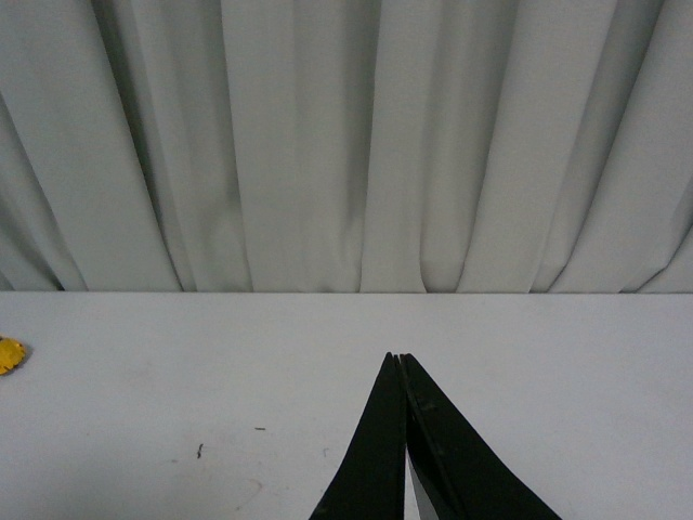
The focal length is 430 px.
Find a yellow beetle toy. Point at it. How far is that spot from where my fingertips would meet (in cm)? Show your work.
Where the fingertips would meet: pixel (380, 362), depth ≈ 10.0 cm
Yellow beetle toy: pixel (9, 353), depth ≈ 46.2 cm
Forward = object depth - fingertip depth = 46.2 - 10.0 = 36.2 cm
Right of the fingertips ≈ -37.3 cm
Down from the fingertips ≈ 7.3 cm
Straight-line distance = √(forward² + right² + down²) = √(36.2² + (-37.3)² + 7.3²) = 52.5 cm
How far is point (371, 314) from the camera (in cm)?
55.2
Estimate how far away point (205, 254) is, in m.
0.550
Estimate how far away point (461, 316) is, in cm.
54.7
